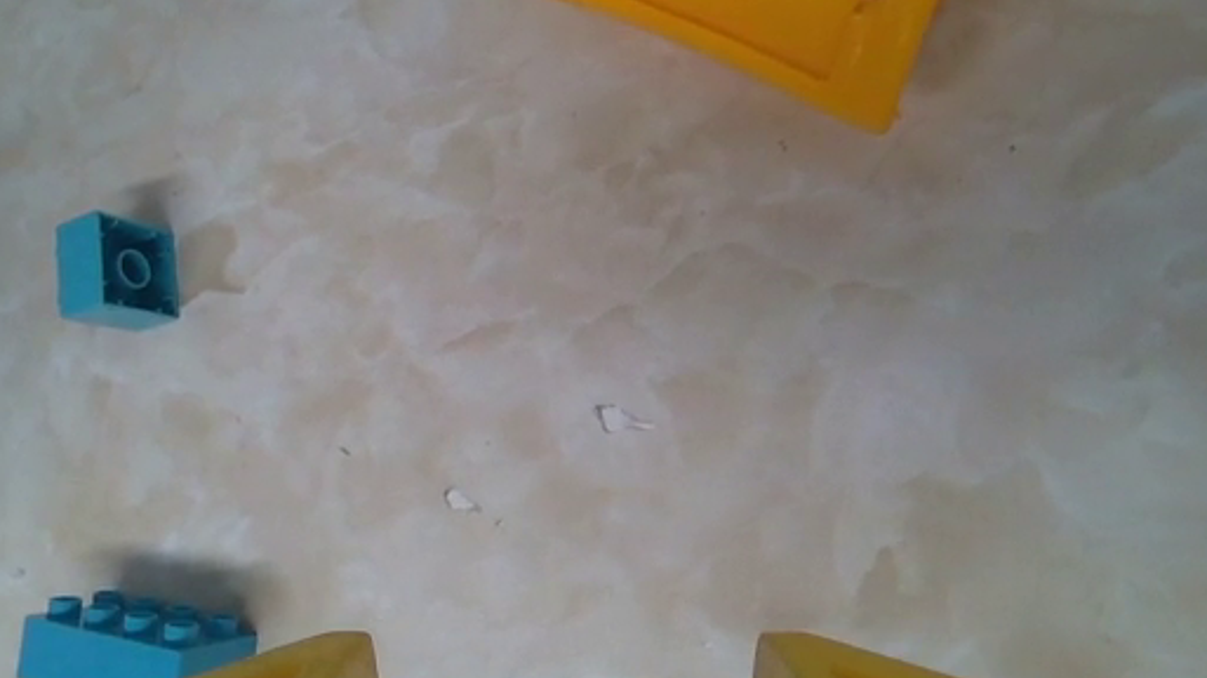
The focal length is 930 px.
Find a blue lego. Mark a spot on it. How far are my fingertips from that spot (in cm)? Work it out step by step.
Where the fingertips would meet: pixel (566, 677), depth: about 9.3 cm
Blue lego: pixel (118, 264), depth: about 29.4 cm
Forward = object depth - fingertip depth = 29.4 - 9.3 = 20.1 cm
Right of the fingertips: about -14.2 cm
Down from the fingertips: about -5.5 cm
Total distance = sqrt(forward^2 + right^2 + down^2) = sqrt(20.1^2 + (-14.2)^2 + (-5.5)^2) = 25.2 cm
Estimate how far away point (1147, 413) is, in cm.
20.0
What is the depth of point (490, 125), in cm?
27.5
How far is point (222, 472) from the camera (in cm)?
29.7
